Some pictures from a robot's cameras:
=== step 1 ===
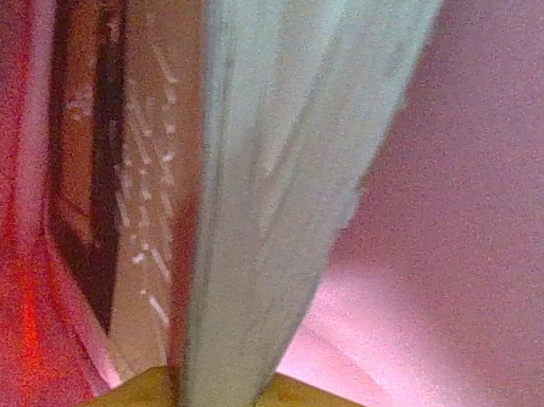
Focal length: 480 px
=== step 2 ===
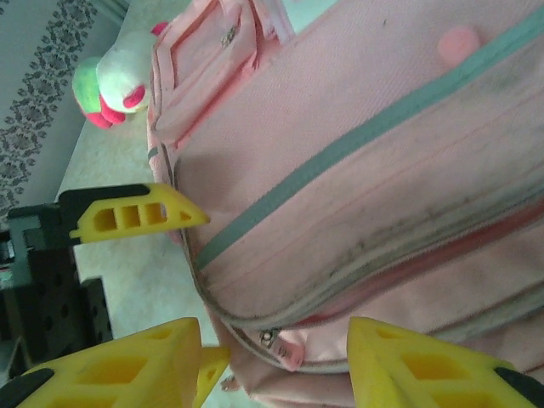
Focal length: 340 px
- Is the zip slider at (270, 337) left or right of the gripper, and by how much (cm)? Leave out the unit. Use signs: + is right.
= -0.1
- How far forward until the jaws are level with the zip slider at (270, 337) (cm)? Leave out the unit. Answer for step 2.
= 6.1
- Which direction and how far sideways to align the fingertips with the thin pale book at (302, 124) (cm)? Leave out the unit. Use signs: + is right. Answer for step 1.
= 1.5
